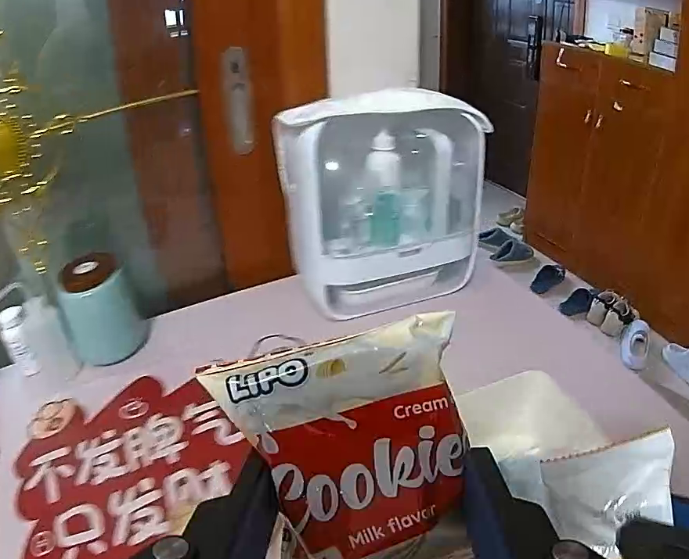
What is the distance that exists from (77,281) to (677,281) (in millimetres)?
1958

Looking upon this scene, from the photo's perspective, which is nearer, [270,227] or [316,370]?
[316,370]

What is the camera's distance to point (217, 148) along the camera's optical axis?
0.680m

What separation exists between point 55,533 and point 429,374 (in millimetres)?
496

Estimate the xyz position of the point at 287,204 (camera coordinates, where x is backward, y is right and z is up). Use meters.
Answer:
(-0.714, -0.085, 0.113)

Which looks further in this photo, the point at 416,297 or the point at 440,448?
the point at 416,297

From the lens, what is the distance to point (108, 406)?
0.556 metres

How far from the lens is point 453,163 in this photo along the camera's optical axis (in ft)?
2.045

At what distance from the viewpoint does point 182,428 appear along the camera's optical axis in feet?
1.720

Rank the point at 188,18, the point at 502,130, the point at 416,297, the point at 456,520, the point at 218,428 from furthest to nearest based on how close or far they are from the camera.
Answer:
the point at 502,130, the point at 416,297, the point at 188,18, the point at 218,428, the point at 456,520

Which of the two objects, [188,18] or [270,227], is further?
[270,227]

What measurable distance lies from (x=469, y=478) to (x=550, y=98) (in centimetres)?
226.5

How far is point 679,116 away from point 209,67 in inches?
65.23

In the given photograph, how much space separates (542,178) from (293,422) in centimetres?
234.4

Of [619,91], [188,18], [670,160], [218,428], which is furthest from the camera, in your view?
[619,91]

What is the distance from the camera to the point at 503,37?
268.9cm

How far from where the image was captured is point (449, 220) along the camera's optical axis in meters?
0.664

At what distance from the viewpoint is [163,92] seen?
62.0 centimetres

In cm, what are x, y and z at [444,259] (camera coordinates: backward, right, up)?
(-67.2, 14.1, 3.0)

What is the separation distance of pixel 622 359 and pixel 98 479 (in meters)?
1.786

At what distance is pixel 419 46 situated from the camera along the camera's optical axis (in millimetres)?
716

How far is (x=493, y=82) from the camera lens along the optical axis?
113.93 inches

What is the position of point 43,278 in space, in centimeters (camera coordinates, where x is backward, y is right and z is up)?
(-63.6, -46.1, 1.4)
